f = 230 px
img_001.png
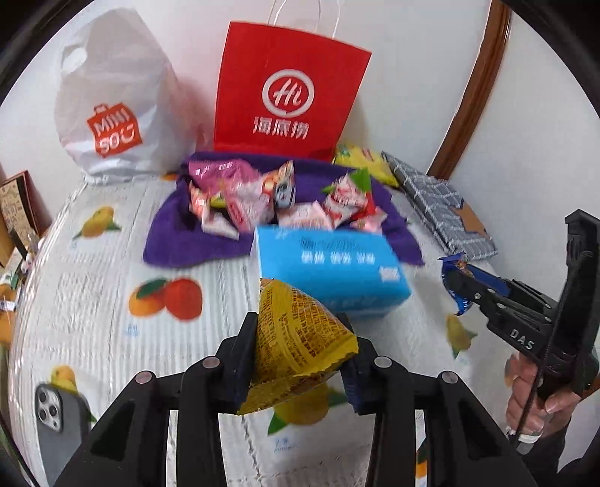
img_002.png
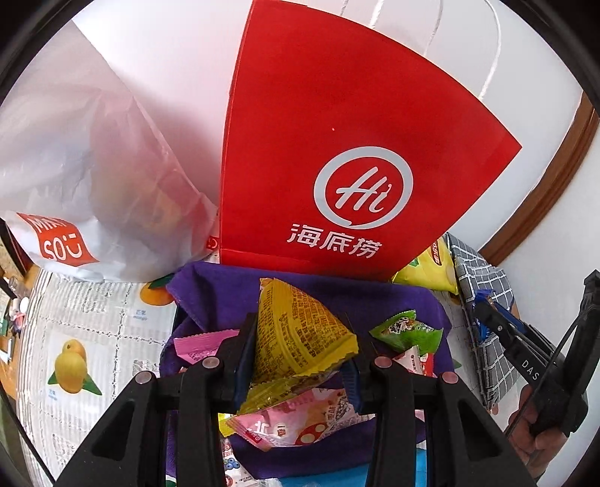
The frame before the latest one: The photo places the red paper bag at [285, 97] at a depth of 0.301 metres.
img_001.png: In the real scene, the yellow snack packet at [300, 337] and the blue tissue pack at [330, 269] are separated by 0.124 metres, point to point.
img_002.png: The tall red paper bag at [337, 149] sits 0.142 metres from the camera.
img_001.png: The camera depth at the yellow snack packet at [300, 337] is 0.085 metres.
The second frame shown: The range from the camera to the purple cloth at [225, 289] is 0.244 metres.
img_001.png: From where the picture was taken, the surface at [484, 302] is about 0.134 metres away.
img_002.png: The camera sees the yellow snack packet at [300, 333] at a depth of 0.086 metres.
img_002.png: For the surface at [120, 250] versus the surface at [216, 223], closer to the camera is the surface at [120, 250].
